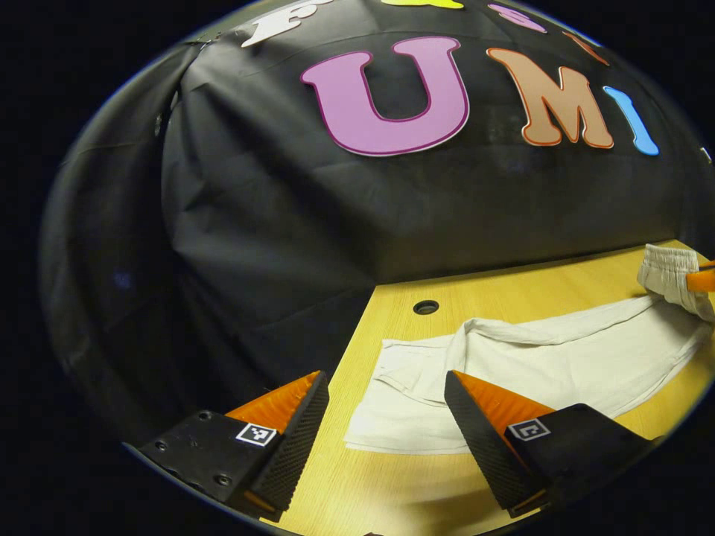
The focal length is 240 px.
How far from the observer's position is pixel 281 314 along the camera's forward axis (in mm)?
605

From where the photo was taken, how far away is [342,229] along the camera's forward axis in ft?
1.72

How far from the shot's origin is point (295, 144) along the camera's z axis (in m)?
0.42

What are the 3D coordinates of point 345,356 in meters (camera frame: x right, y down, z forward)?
(-0.025, 0.178, 0.398)

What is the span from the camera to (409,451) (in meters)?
0.17

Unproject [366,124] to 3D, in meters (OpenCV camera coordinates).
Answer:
(0.007, -0.311, 0.380)

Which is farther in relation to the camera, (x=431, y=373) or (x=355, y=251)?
(x=355, y=251)

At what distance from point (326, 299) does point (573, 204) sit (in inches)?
26.52

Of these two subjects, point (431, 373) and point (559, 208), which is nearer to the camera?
point (431, 373)

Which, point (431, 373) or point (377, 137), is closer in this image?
point (431, 373)

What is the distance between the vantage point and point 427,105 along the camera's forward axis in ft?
1.09

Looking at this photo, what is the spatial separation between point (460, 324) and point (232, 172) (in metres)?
0.60

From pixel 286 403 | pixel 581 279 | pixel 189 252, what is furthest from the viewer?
pixel 189 252

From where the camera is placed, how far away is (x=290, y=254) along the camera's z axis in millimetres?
548

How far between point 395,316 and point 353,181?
0.33 metres

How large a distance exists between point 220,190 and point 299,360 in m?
0.56

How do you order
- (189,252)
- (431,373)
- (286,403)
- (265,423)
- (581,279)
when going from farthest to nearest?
(189,252) > (581,279) > (431,373) > (286,403) > (265,423)

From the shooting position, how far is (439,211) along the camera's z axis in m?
0.45

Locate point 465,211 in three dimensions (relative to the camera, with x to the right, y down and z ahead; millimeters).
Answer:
(219, -135, 440)

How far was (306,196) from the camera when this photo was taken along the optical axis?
0.48 meters

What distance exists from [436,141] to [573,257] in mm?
490

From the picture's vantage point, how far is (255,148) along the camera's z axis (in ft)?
1.41

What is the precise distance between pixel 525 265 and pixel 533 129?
1.218 ft
